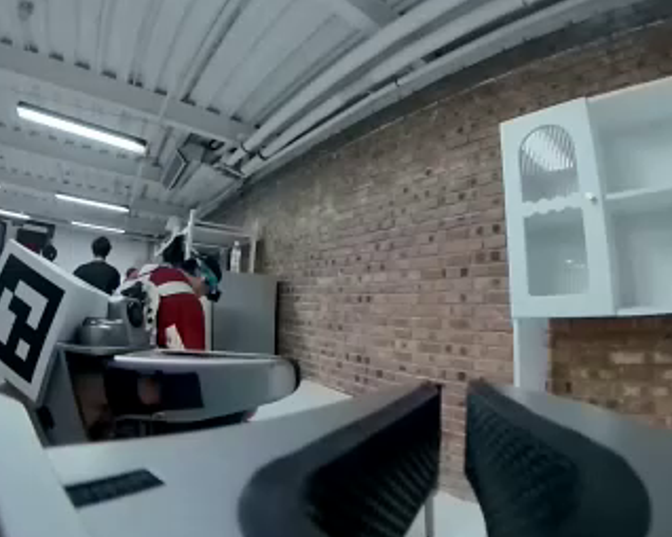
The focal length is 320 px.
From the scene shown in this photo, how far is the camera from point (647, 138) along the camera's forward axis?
0.651 meters

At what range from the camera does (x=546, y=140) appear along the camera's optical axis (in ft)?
2.496

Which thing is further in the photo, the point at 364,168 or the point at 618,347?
the point at 364,168

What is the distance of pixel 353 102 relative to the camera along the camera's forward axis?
1.889 metres

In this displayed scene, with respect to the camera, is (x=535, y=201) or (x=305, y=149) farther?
(x=305, y=149)

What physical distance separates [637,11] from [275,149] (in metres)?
2.589

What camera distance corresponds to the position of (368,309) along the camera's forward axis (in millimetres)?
1870

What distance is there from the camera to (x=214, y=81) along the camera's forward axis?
2.428 m

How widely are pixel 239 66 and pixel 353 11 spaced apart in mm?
1195

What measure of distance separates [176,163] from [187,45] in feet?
5.679

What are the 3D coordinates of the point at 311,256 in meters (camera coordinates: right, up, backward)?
(-0.180, 0.083, -2.438)

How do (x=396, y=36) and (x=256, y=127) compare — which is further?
(x=256, y=127)

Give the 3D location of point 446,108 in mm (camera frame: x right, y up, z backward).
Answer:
(541, 841, -1481)

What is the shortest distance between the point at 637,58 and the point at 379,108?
1541mm

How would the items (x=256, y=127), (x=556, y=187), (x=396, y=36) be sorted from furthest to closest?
(x=256, y=127) > (x=396, y=36) > (x=556, y=187)

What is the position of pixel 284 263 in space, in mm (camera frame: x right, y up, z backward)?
(-434, 41, -2806)

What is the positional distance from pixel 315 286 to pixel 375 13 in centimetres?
175.9

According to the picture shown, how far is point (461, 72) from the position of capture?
1.417 meters

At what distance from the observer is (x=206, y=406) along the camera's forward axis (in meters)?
0.174

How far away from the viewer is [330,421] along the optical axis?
9.1 centimetres

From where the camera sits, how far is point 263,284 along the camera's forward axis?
2.695 meters

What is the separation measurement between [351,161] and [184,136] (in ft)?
7.452

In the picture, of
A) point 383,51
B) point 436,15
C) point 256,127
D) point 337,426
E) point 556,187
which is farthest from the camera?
point 256,127
